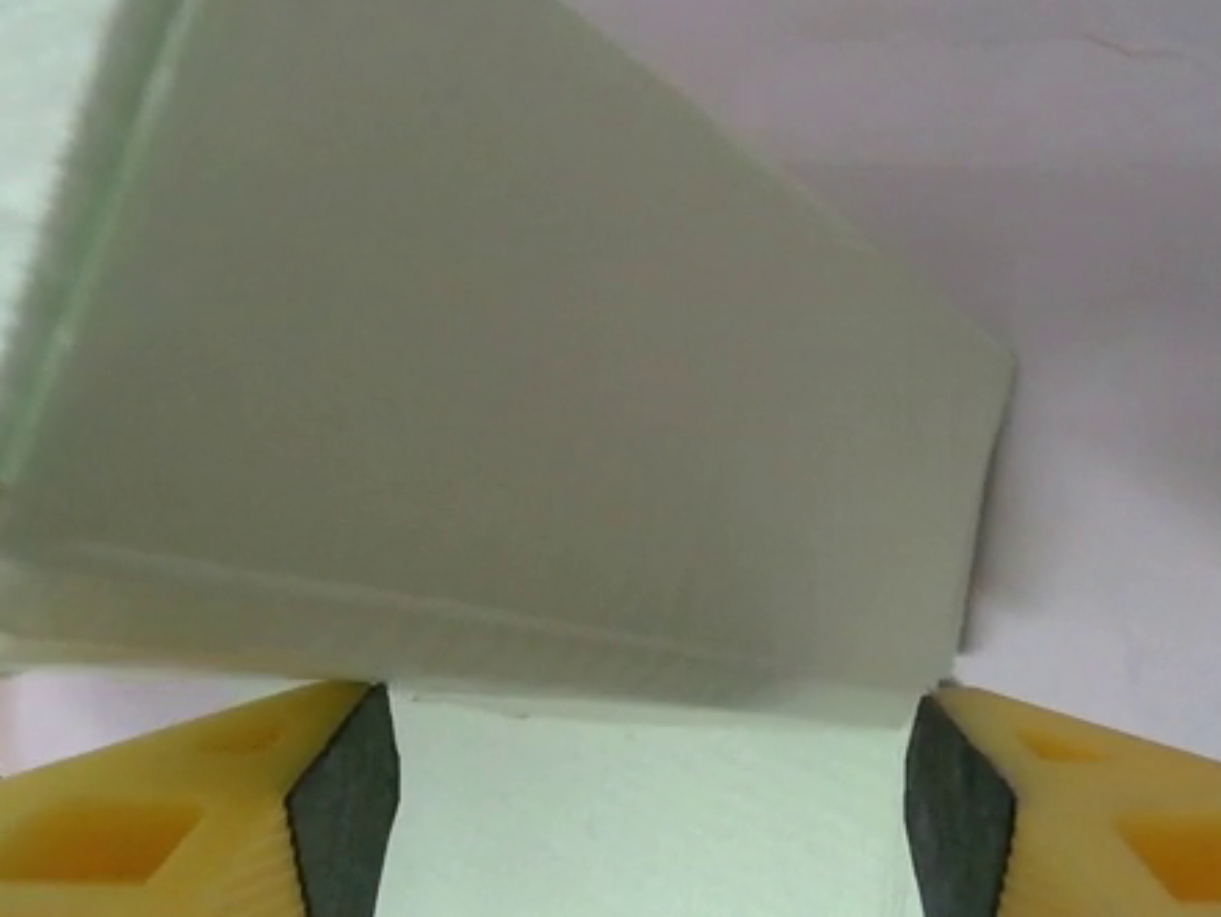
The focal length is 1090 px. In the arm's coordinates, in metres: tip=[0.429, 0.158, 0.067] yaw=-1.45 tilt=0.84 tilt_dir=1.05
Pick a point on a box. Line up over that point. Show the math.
Box: pixel (476, 321)
Where the gripper would land: (764, 691)
Gap right in the picture ~ 0.008 m (measured parallel to the ground, though from here the point appears left of the landing spot)
Gap up in the picture ~ 0.035 m
Picture right, in the arm's axes = (cos(yaw), sin(yaw)) = (cos(-1.45), sin(-1.45)) = (0.121, -0.993)
Picture up, in the arm's axes = (-sin(yaw), cos(yaw)) = (0.993, 0.121)
Move = gap right * picture right + gap up * picture up = 0.008 * (0.121, -0.993) + 0.035 * (0.993, 0.121) = (0.036, -0.004) m
New position = tip + move = (0.429, 0.158) + (0.036, -0.004) = (0.465, 0.154) m
Distance to move = sqrt(0.036**2 + (-0.004)**2) = 0.036 m
Lined up already (within 0.02 m)? 0.036 >= 0.02, so no
